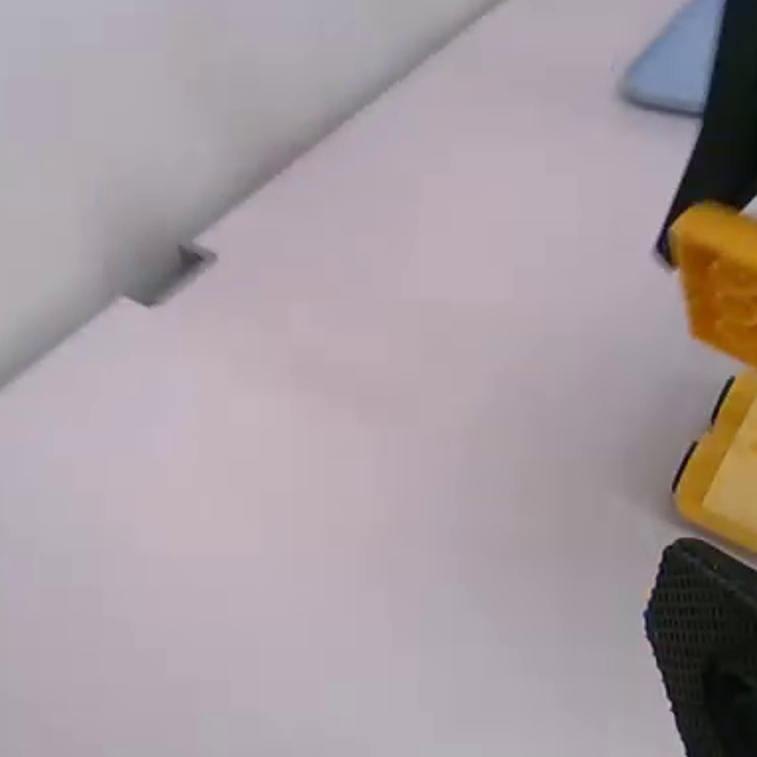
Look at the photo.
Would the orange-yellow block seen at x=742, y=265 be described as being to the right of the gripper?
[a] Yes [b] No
a

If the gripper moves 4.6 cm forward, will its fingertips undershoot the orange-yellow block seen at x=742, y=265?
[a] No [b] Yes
b

